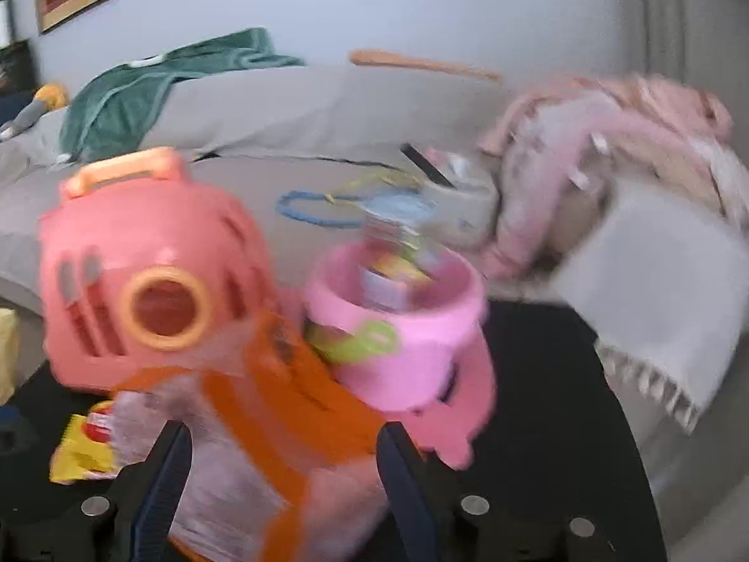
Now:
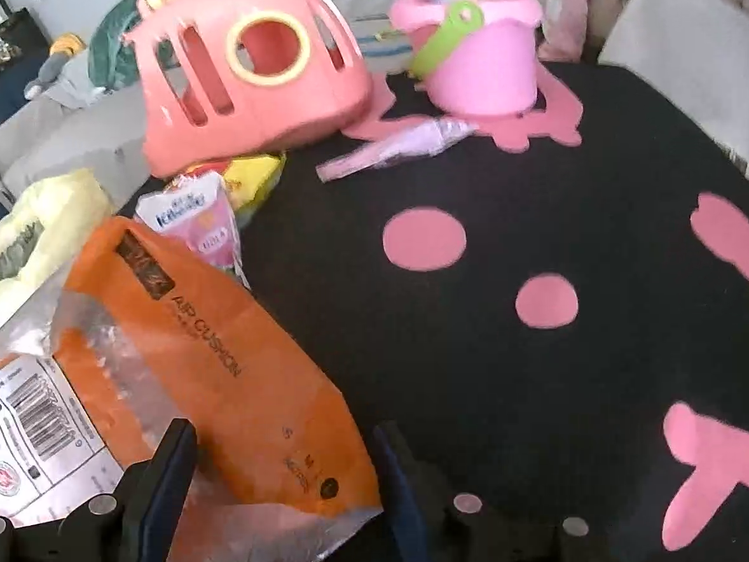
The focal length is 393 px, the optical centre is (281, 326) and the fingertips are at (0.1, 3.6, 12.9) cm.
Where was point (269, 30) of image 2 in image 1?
[167, 289]
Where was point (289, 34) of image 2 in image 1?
[186, 298]
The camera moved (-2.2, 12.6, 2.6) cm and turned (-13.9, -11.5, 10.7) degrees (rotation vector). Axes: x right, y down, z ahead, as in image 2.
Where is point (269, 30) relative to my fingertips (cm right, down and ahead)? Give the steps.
Same point in image 1: (167, 289)
Lens distortion: too large to triangulate
Depth ~ 21.0 cm
Right of the camera ~ -0.8 cm
Down from the camera ~ -20.1 cm
Offset = (right, down, depth) - fingertips = (-0.8, -20.1, 21.0) - (0.1, 3.6, 12.9) = (-0.9, -23.7, 8.1) cm
Between the fingers? no
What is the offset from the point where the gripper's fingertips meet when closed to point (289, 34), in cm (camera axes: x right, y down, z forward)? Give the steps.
Same point in image 1: (186, 298)
Lens distortion: too large to triangulate
Depth ~ 21.4 cm
Right of the camera ~ 0.5 cm
Down from the camera ~ -20.0 cm
Offset = (right, down, depth) - fingertips = (0.5, -20.0, 21.4) - (0.1, 3.6, 12.9) = (0.4, -23.6, 8.5) cm
Between the fingers? no
